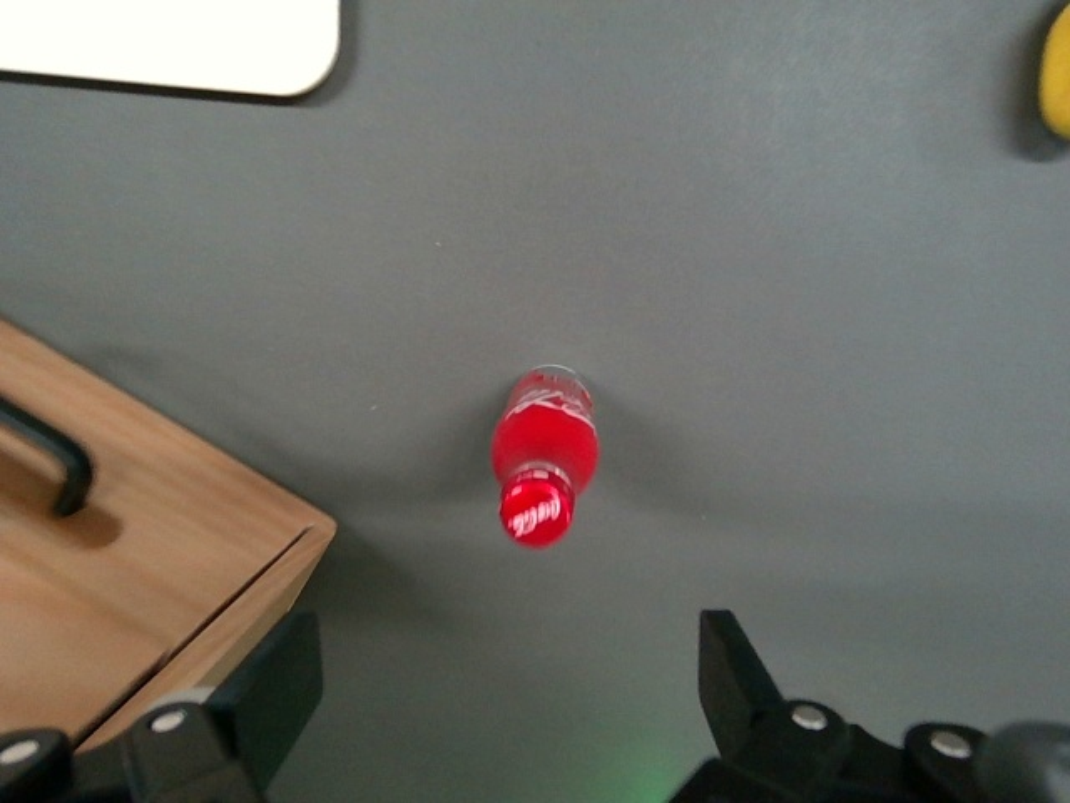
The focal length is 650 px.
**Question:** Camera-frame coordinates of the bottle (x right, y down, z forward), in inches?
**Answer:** [0.0, 0.7, 10.4]

